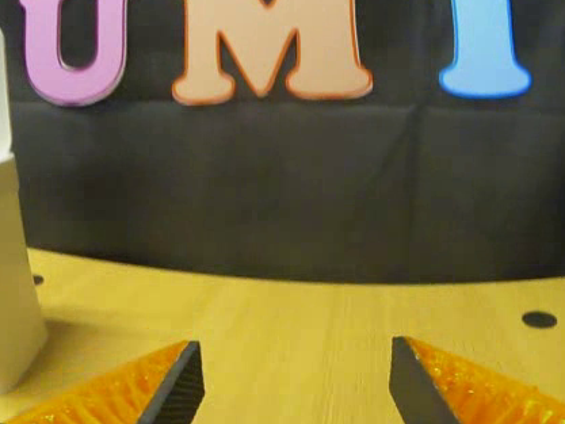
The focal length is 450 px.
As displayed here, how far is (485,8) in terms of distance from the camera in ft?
2.034

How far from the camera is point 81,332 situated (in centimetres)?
54.2

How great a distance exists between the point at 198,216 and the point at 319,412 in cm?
46.8

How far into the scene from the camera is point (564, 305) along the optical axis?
570mm

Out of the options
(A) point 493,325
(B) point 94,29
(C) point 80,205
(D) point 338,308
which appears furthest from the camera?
(C) point 80,205

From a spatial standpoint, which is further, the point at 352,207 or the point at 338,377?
the point at 352,207

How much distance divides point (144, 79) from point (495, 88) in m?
0.603

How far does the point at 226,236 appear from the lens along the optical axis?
0.781 metres

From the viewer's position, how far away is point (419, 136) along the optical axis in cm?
69.0

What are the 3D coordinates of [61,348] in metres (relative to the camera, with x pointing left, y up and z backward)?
(0.283, -0.202, -0.498)

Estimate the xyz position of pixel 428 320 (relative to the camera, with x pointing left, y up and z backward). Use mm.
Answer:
(-201, -171, -579)

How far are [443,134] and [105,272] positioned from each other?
634mm

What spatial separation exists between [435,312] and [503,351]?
13.4cm

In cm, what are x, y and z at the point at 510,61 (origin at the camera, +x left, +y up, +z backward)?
(-38.0, 28.1, -63.6)

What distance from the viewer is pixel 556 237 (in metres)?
0.697

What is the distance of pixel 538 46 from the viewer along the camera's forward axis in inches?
24.43

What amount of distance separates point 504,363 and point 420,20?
1.943 ft

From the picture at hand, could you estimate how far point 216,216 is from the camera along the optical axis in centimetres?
77.3

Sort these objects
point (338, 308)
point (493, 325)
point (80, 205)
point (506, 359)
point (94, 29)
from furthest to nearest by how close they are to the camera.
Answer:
1. point (80, 205)
2. point (94, 29)
3. point (338, 308)
4. point (493, 325)
5. point (506, 359)

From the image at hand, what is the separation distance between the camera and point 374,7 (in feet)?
2.124

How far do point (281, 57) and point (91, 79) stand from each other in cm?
35.8

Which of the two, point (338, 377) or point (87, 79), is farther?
point (87, 79)

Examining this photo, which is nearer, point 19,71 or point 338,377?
point 338,377
